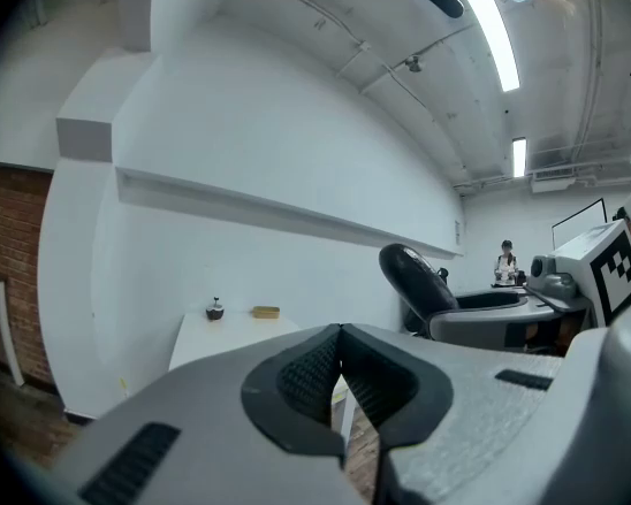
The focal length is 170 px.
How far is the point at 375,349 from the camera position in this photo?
0.232 feet

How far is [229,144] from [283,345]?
122.8 centimetres

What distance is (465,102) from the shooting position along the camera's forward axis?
1369mm

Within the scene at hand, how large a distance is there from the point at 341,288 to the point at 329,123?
5.032 feet

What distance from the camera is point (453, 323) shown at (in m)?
0.099

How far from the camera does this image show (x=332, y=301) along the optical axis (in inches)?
60.31

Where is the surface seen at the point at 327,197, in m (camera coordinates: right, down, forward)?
(0.090, -0.436, 1.321)

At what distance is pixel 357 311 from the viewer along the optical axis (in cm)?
170.5

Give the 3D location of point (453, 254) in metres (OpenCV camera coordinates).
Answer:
(3.055, 0.100, 3.188)

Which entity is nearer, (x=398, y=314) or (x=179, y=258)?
(x=179, y=258)

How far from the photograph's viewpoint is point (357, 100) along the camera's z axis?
5.077 ft

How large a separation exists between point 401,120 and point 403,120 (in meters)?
0.037

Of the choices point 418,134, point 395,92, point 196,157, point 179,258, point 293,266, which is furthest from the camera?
point 418,134

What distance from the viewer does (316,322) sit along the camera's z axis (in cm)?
144.3

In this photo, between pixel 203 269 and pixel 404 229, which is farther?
pixel 404 229

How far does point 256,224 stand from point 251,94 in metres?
0.973

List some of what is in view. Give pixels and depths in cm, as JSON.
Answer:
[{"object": "yellowish block", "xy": [267, 313], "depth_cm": 110.2}]

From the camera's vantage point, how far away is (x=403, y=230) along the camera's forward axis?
190.5cm
